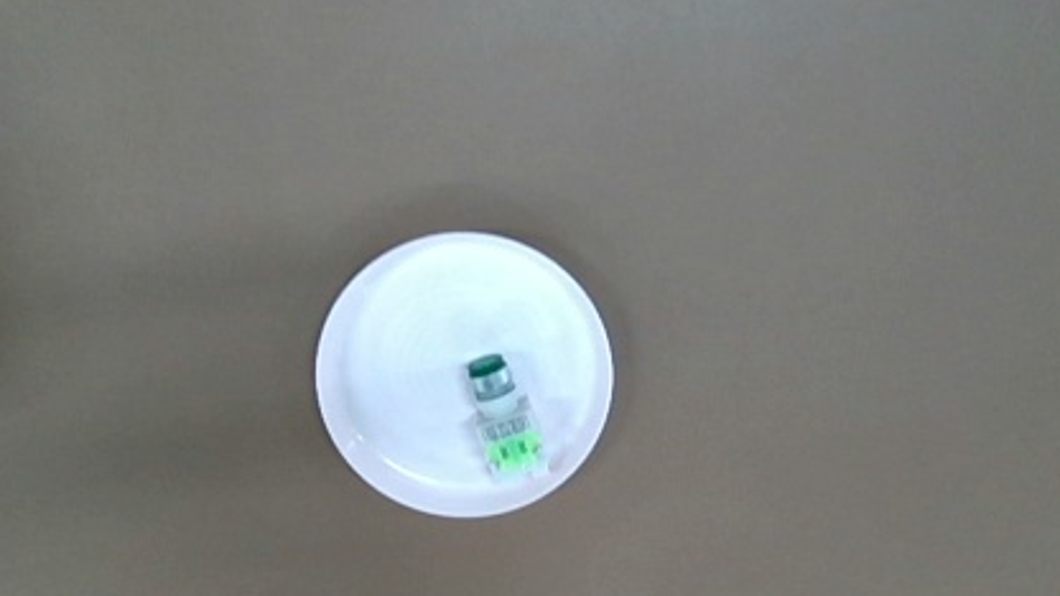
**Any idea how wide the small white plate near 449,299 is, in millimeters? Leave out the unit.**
185

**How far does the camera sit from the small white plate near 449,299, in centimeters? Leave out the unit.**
61

